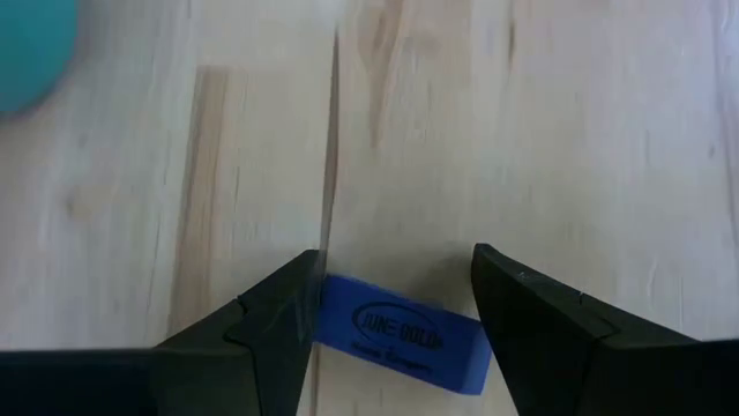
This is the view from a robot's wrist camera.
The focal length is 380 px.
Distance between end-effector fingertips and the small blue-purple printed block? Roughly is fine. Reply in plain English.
Looks like 2 cm.
